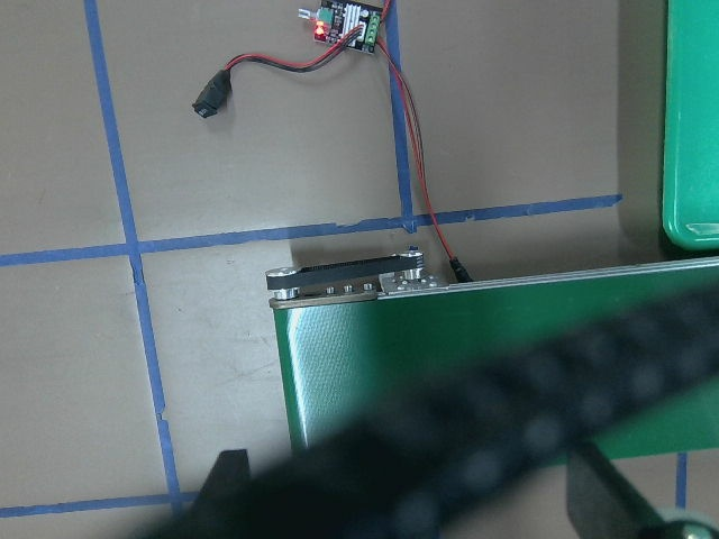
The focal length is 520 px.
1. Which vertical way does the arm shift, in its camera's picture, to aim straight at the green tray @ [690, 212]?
up
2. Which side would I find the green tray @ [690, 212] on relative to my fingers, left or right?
right
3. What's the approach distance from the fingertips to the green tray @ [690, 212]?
approximately 29.7 centimeters
